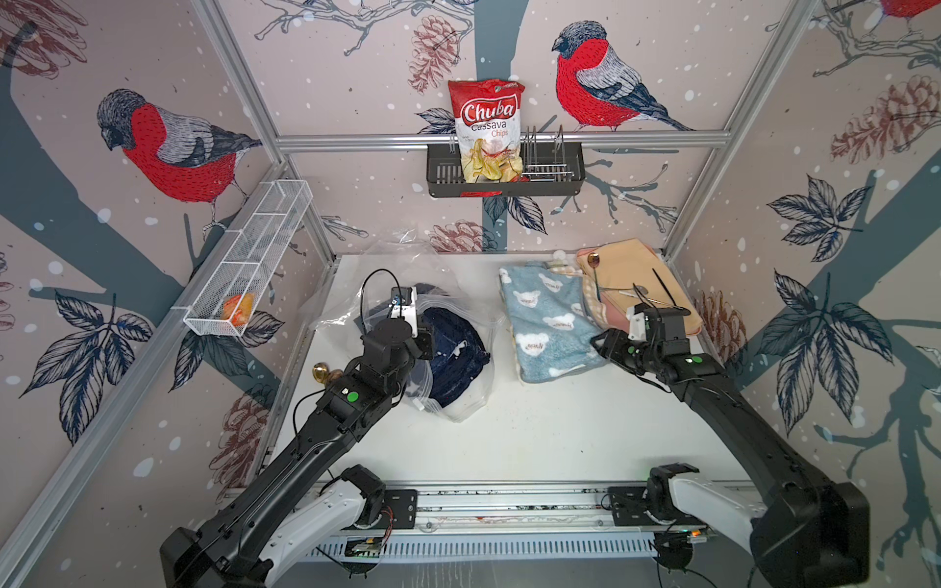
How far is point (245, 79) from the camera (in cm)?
81.3
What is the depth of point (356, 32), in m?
0.786
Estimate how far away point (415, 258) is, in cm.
120.5
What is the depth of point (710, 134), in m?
0.933
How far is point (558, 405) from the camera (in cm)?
89.4
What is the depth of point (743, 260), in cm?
92.3
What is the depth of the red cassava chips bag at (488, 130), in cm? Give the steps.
Endpoints: (486, 78), (489, 183)
True size ~ 23.8 cm
Apparent size = sqrt((489 - 486)**2 + (183 - 78)**2) = 105 px
Focal length ~ 360 px
Distance from the camera = focal length * true size / apparent size = 360 * 23.8 / 105 = 81.6 cm
